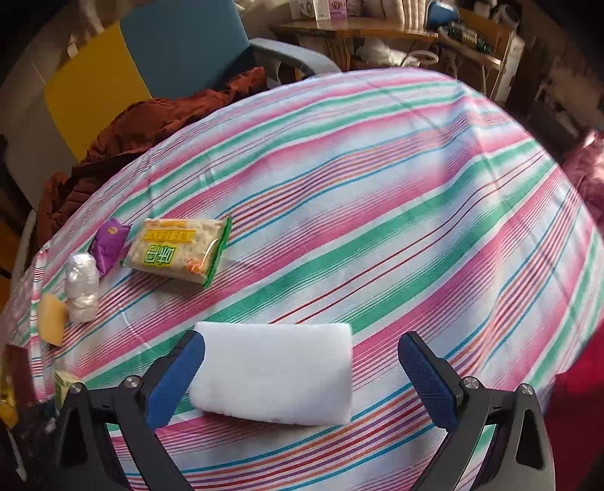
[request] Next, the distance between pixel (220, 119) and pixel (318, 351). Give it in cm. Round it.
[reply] 30
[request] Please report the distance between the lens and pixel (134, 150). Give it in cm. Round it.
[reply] 29
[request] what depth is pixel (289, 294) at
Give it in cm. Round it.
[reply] 15
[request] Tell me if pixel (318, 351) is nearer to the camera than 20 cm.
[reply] Yes.
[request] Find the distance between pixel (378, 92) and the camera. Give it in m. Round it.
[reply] 0.24
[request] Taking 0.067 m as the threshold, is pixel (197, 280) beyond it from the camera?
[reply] Yes.
